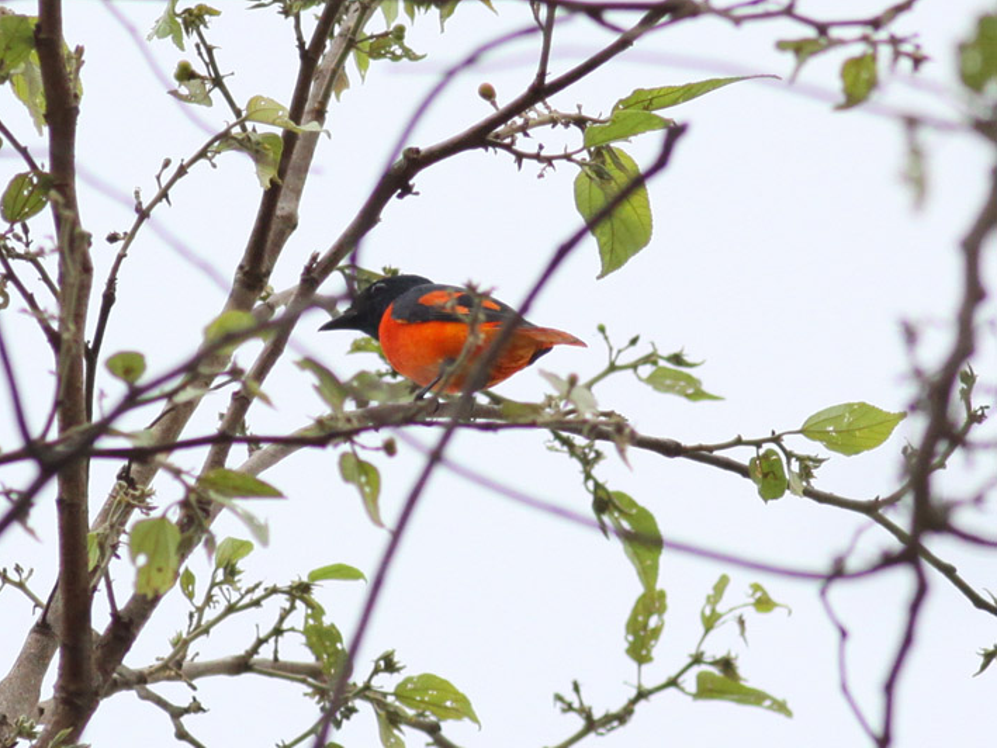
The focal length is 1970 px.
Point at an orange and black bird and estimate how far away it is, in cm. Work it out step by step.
Pixel: (445, 331)
Edge pixels: (326, 322), (585, 345)
Size in the image = sqrt((585 - 326)^2 + (345 - 322)^2) = 260 px
Physical size: about 15.5 cm
Depth = focal length * physical size / size in the image = 1970 * 15.5 / 260 = 117.4 cm
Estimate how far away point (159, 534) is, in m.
0.69
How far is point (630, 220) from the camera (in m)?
0.83
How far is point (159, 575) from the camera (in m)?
0.70
